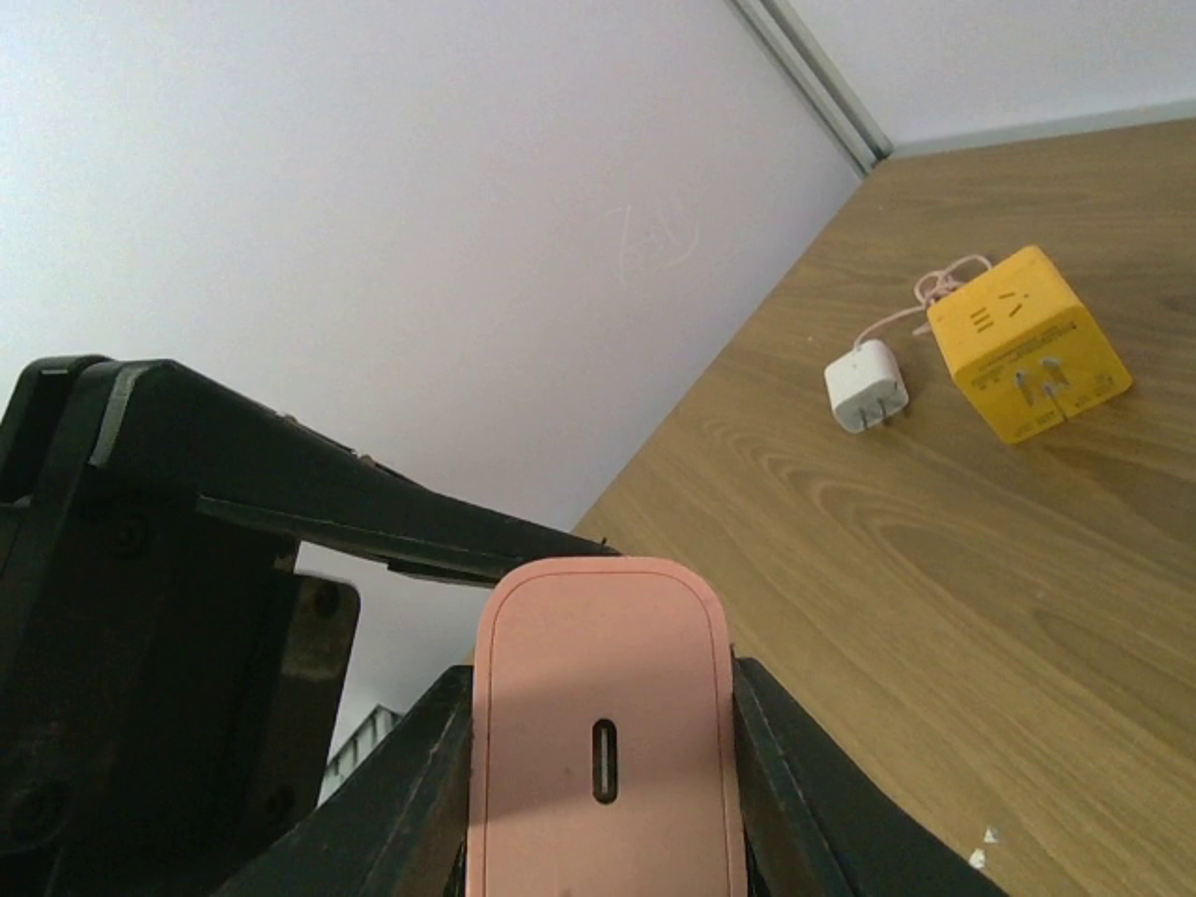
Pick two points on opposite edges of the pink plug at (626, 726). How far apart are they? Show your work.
Real size ≈ 2.7 cm
Endpoints: (475, 726), (733, 726)
Size in the image = 733 − 475 = 258 px
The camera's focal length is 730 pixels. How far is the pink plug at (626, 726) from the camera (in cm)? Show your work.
Distance = focal length × real size ÷ size in the image = 730 × 2.7 ÷ 258 = 7.6 cm
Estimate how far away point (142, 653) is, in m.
0.11
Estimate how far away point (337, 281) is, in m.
0.60
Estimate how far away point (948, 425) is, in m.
0.40
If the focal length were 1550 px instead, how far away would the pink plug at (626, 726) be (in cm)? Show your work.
Distance = focal length × real size ÷ size in the image = 1550 × 2.7 ÷ 258 = 16.2 cm
